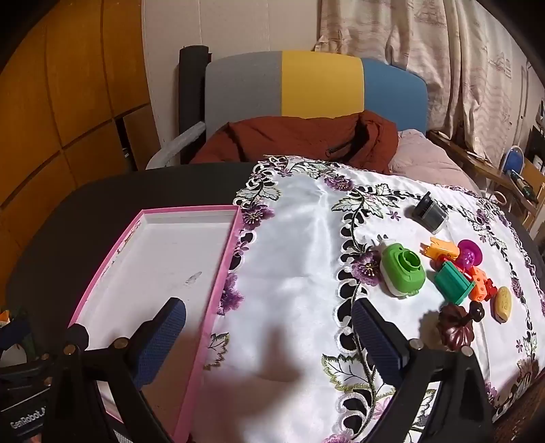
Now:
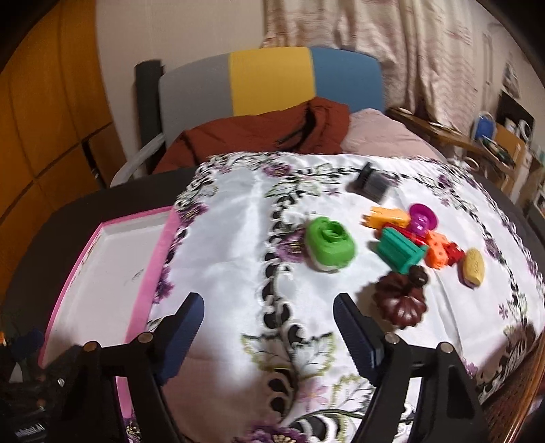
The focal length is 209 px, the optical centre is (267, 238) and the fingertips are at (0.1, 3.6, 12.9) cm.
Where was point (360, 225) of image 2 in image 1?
[419, 253]
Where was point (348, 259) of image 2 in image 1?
[419, 288]
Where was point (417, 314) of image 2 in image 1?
[468, 342]
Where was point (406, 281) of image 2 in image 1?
[465, 314]
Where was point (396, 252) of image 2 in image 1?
[453, 285]
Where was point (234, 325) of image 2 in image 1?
[314, 345]
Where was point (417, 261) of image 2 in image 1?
[466, 294]
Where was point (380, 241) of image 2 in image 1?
[438, 272]
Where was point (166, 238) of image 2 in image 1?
[231, 239]
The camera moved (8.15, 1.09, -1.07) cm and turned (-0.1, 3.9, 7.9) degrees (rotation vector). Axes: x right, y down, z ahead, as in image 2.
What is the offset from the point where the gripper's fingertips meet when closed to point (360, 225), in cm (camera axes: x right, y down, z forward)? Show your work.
Match in image 1: (419, 253)
Lens distortion: too large to triangulate
Estimated depth ≈ 28.9 cm
Right of the camera ≈ 13.7 cm
Down from the camera ≈ -1.9 cm
Offset = (right, down, depth) − fingertips = (13.7, -1.9, 28.9) − (0.1, 3.6, 12.9) = (13.6, -5.5, 16.0) cm
Between the fingers? no
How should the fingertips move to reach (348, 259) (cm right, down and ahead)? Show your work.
Match in image 1: (419, 288)
Lens distortion: too large to triangulate
Estimated depth ≈ 21.7 cm
Right of the camera ≈ 8.9 cm
Down from the camera ≈ 2.4 cm
Offset = (right, down, depth) − fingertips = (8.9, 2.4, 21.7) − (0.1, 3.6, 12.9) = (8.8, -1.2, 8.8) cm
Between the fingers? no
